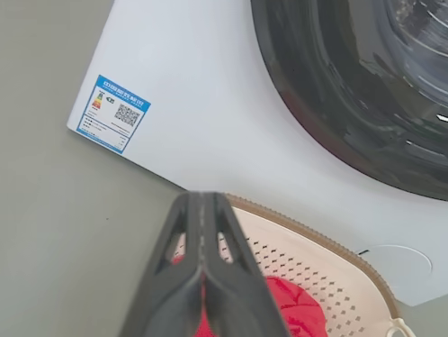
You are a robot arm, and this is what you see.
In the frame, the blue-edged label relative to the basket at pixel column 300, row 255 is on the left.
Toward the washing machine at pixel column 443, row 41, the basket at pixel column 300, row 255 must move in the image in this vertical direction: up.
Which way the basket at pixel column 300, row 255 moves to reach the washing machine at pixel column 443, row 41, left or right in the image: right.
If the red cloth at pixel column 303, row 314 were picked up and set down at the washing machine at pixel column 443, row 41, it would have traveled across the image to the right.
